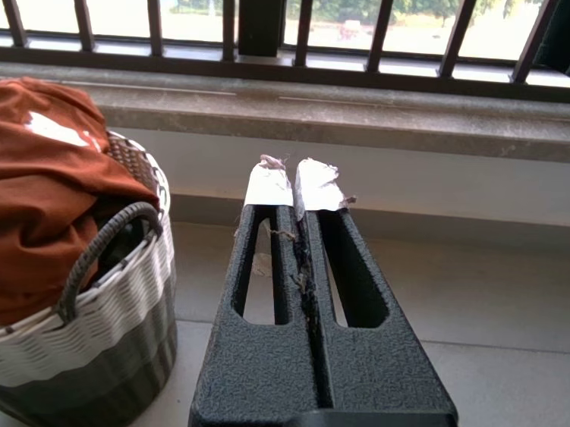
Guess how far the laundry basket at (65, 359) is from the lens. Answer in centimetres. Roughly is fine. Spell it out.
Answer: Fifty-one centimetres.
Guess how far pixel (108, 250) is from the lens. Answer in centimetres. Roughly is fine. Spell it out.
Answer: Fifty centimetres.
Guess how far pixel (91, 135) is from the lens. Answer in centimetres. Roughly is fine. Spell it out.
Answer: Sixty centimetres.
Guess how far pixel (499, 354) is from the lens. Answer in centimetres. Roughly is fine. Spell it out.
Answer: Eighty-seven centimetres.
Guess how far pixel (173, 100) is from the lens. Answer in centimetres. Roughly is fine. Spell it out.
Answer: Eighty-six centimetres.
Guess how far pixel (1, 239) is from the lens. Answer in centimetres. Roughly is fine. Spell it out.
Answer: Forty-three centimetres.
